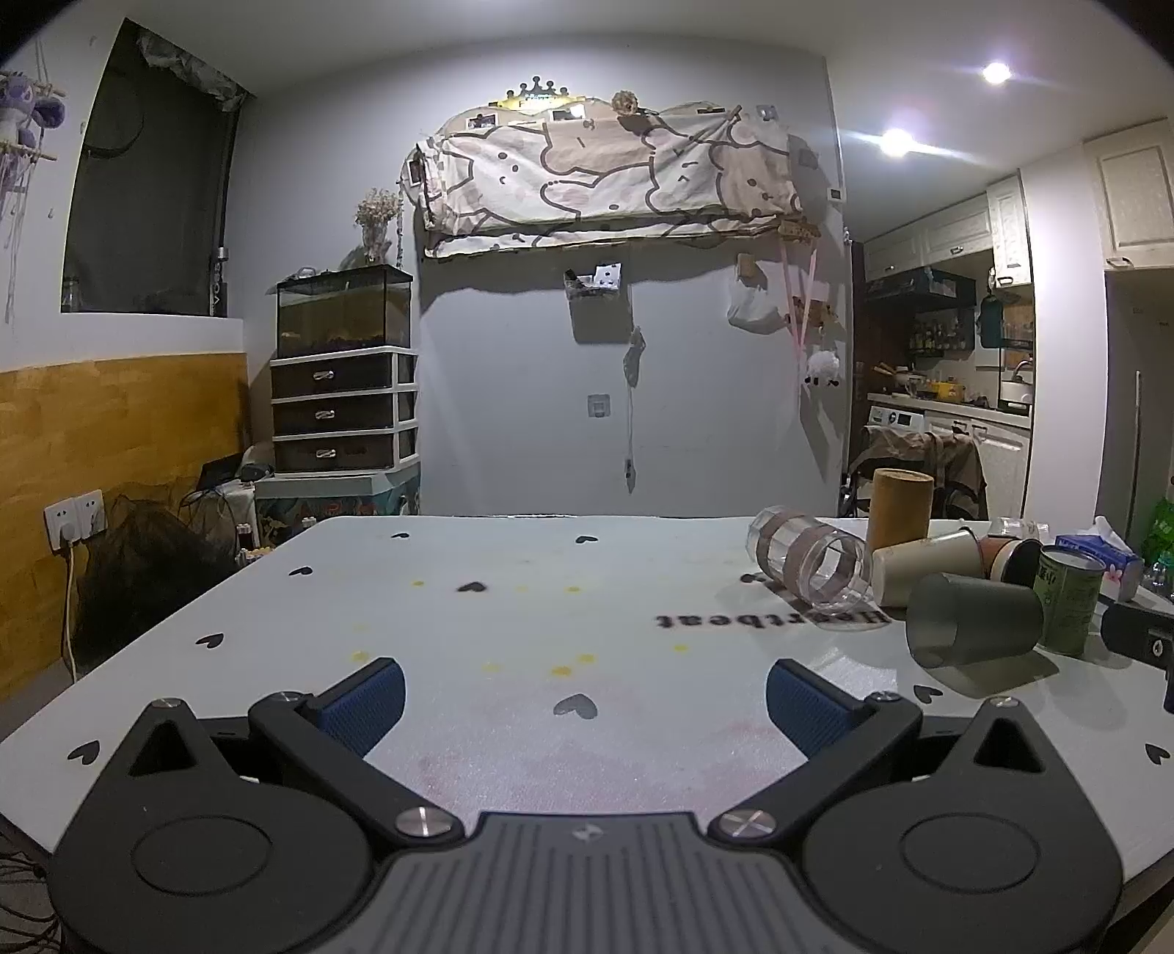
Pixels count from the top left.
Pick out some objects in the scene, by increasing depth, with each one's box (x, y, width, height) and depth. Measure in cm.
dark gray cup: [905, 573, 138, 95], 33.6 cm
beige cup: [871, 528, 114, 80], 45.3 cm
brown cardboard cylinder: [867, 468, 67, 83], 49.4 cm
clear plastic jar: [746, 506, 124, 107], 52.4 cm
clear plastic jar: [988, 517, 62, 24], 52.5 cm
black plastic bag: [73, 496, 163, 175], 76.1 cm
glass fish tank: [277, 264, 135, 93], 112.5 cm
white cartoon cloth: [404, 100, 398, 158], 115.5 cm
white drawer cabinet: [925, 412, 105, 105], 182.8 cm
white drawer cabinet: [919, 195, 74, 69], 189.5 cm
white drawer cabinet: [864, 223, 61, 57], 258.3 cm

